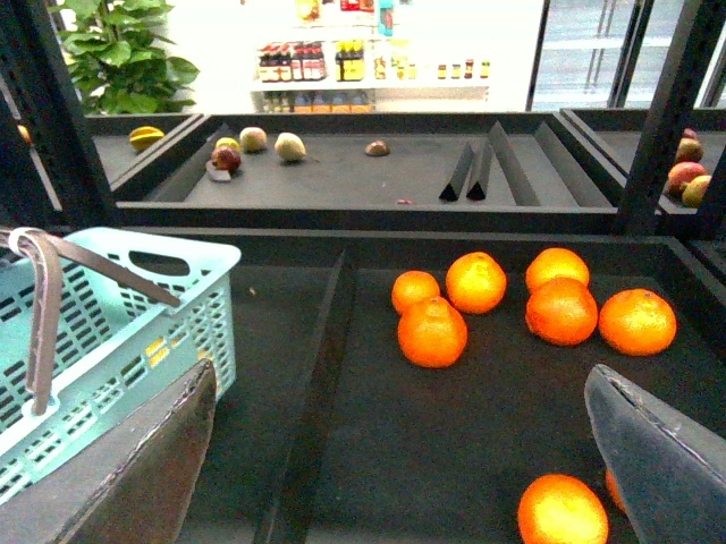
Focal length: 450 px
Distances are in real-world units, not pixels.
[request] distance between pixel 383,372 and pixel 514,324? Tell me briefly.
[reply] Looks like 230 mm.
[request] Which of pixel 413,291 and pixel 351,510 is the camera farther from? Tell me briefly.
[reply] Pixel 413,291 lies farther out.
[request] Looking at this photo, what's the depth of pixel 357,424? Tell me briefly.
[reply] I'd estimate 569 mm.
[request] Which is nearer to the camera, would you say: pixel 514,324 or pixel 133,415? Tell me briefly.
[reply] That's pixel 133,415.
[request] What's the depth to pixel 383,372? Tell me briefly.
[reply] 639 mm from the camera.
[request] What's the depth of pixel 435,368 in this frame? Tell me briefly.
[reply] The camera is 639 mm from pixel 435,368.
